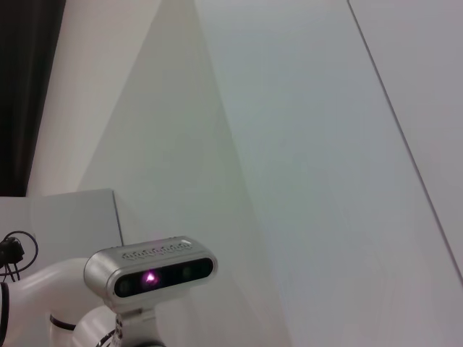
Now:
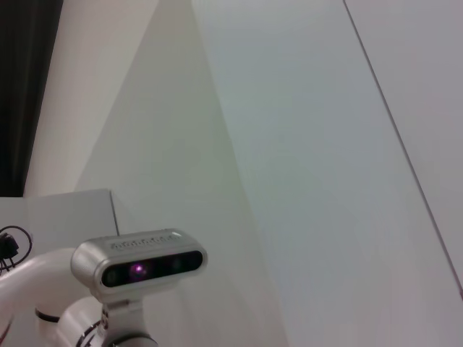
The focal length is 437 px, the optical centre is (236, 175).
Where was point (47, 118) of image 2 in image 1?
[49, 118]
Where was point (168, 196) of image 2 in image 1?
[170, 196]
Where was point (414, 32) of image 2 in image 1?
[419, 31]
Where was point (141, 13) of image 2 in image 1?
[143, 12]
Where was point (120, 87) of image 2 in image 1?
[122, 86]
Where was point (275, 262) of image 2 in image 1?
[278, 263]
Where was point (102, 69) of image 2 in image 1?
[104, 69]
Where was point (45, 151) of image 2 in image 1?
[48, 151]
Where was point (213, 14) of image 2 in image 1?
[215, 13]
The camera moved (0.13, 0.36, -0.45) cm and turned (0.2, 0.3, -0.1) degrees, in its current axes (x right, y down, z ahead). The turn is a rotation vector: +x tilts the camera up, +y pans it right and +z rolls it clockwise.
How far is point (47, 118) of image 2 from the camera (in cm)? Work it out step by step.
Match in image 1: (49, 118)
Lens distortion: small
Corrected for the turn = (49, 118) rotated by (-0.2, -0.3, 0.1) degrees = (46, 119)
Shift in x = 46 − 47 = -1 px, too small to triangulate
Depth ≈ 365.6 cm
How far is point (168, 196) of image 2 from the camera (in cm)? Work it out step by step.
Match in image 1: (170, 196)
Lens distortion: small
Corrected for the turn = (170, 196) rotated by (-0.2, -0.3, 0.1) degrees = (168, 197)
Shift in y = 197 − 196 = 1 px, too small to triangulate
Depth ≈ 154.1 cm
